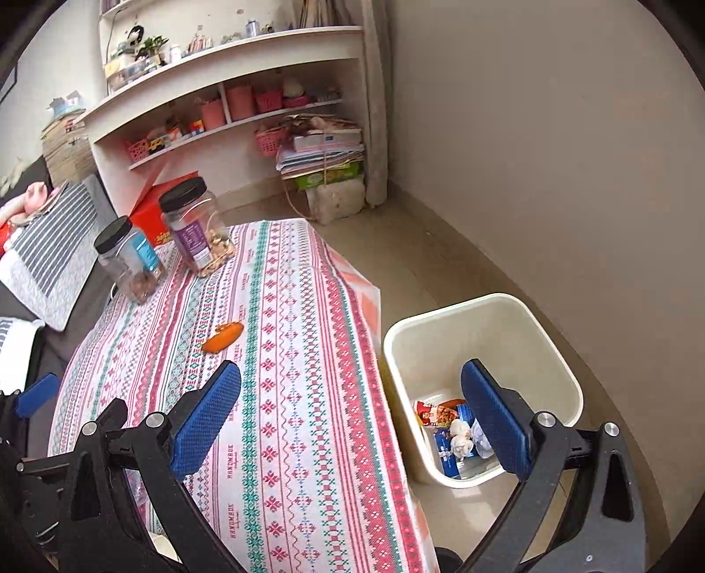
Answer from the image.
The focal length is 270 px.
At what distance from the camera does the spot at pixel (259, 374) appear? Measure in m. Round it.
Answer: It's 0.31 m away.
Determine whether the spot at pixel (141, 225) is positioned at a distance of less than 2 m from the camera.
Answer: Yep
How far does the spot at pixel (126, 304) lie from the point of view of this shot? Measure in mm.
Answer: Roughly 444 mm.
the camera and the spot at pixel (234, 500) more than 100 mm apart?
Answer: Yep
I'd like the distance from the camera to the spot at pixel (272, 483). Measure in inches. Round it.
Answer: It's 9 in away.
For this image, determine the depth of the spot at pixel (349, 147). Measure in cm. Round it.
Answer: 91 cm, roughly.
